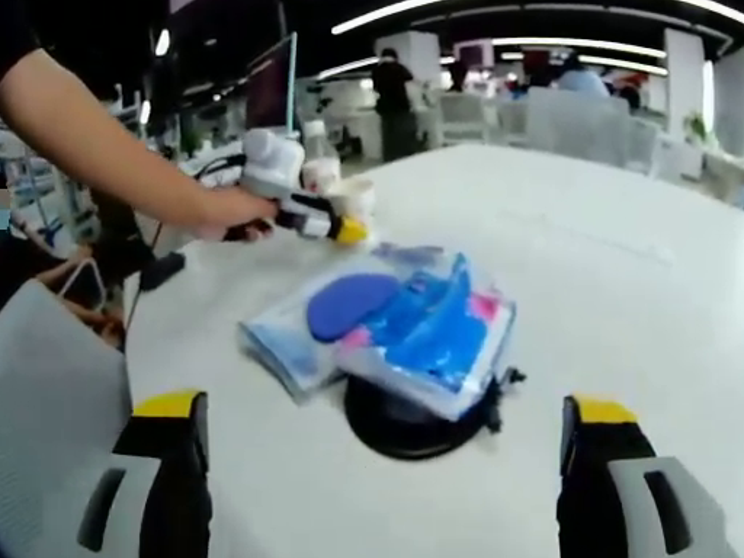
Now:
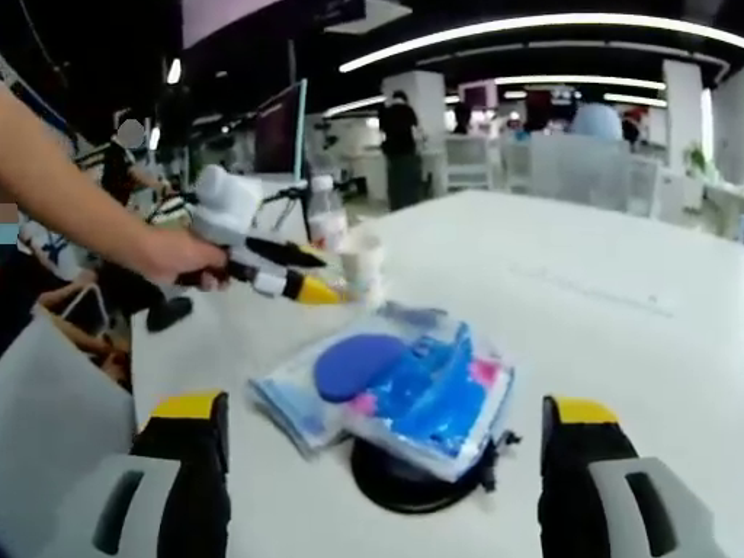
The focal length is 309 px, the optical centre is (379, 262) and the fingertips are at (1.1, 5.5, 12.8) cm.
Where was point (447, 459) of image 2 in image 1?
[448, 394]
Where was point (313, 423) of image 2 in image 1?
[304, 365]
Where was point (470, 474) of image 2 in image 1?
[472, 413]
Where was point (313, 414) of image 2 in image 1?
[304, 356]
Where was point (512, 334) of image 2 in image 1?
[511, 274]
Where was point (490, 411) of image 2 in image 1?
[491, 348]
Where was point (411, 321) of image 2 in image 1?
[407, 260]
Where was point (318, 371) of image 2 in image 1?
[310, 312]
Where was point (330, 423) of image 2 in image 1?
[322, 364]
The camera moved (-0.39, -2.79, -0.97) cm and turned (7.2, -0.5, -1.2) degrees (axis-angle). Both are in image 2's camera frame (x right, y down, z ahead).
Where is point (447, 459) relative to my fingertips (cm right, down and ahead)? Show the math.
In image 1: (448, 394)
Lens distortion: too large to triangulate
Depth ≈ 16.9 cm
Right of the camera ≈ 4.5 cm
Down from the camera ≈ 12.9 cm
From the fingertips = (right, down, depth) − fingertips = (4.5, 12.9, 16.9) − (1.1, 5.5, 12.8) = (3.4, 7.4, 4.1) cm
Between the fingers? no
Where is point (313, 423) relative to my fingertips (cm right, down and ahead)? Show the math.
In image 1: (304, 365)
Lens distortion: too large to triangulate
Depth ≈ 24.3 cm
Right of the camera ≈ -5.9 cm
Down from the camera ≈ 14.3 cm
From the fingertips = (right, down, depth) − fingertips = (-5.9, 14.3, 24.3) − (1.1, 5.5, 12.8) = (-7.0, 8.8, 11.5) cm
Between the fingers? no
